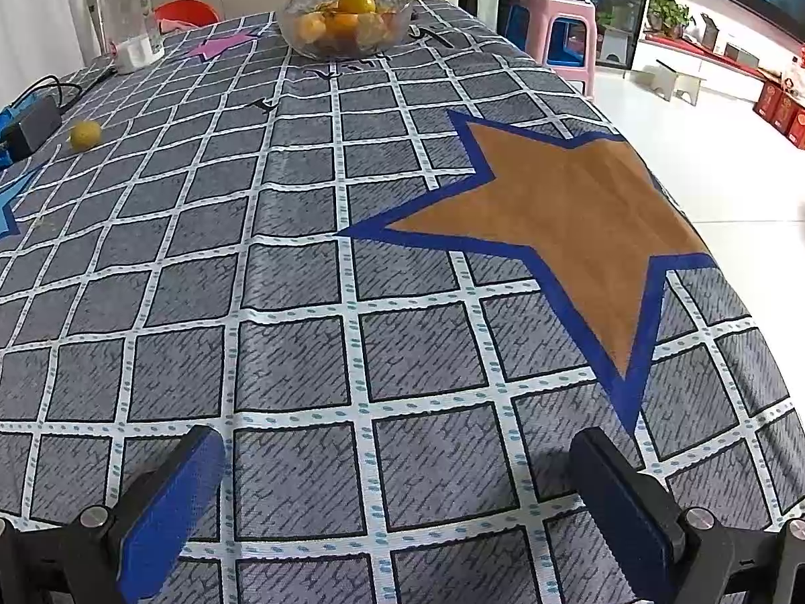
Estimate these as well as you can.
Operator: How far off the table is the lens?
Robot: It's 11.5 cm up.
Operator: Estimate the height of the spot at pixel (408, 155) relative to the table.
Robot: Its height is 0.0 cm.
